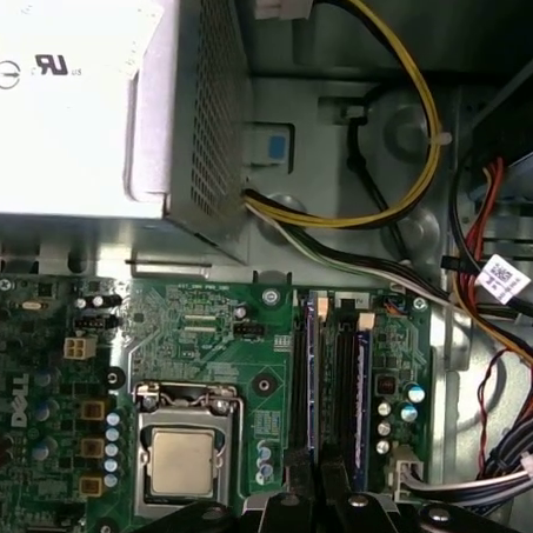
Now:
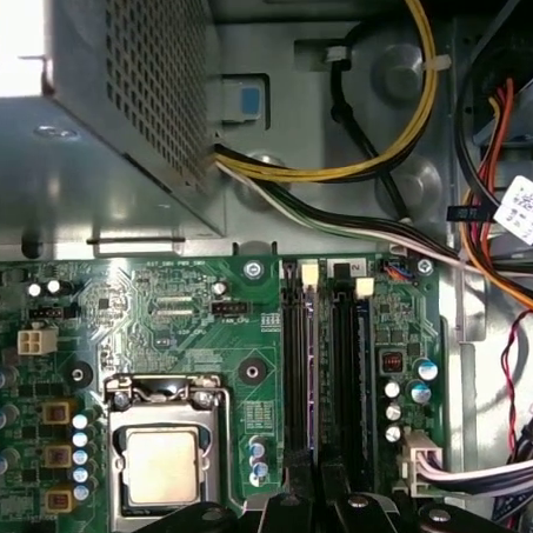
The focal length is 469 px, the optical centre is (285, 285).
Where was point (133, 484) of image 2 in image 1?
[155, 475]
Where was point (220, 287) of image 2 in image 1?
[242, 311]
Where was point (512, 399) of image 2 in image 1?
[484, 425]
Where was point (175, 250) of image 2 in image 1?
[203, 273]
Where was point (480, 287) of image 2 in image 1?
[467, 323]
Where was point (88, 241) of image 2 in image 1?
[127, 261]
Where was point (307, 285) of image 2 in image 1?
[318, 315]
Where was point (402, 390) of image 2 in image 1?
[393, 409]
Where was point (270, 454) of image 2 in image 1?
[275, 457]
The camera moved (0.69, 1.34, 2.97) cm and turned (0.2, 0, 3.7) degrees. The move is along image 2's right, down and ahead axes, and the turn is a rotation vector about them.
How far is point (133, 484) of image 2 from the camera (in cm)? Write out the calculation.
In image 1: (155, 475)
Lens distortion: small
With the camera's turn undone = (155, 475) rotated by (-0.2, 0, -3.7) degrees = (167, 485)
Parallax in x = 167 - 133 = 34 px
Pixels from centre = 167 - 285 = -118 px
Depth = (focal length * move right - pixels from centre * move ahead) / parallax = (469 * 0.69 - (-118) * 2.97) / 34 = (323.61 - (-350.46)) / 34 = 674.07 / 34 = 19.8 cm
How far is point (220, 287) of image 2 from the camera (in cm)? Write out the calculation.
In image 1: (242, 311)
Lens distortion: small
With the camera's turn undone = (242, 311) rotated by (-0.2, 0, -3.7) degrees = (244, 315)
Parallax in y = 315 - 287 = 28 px
Pixels from centre = 315 - 285 = 30 px
Depth = (focal length * move down - pixels from centre * move ahead) / parallax = (469 * 1.34 - 30 * 2.97) / 28 = (628.46 - 89.1) / 28 = 539.36 / 28 = 19.3 cm
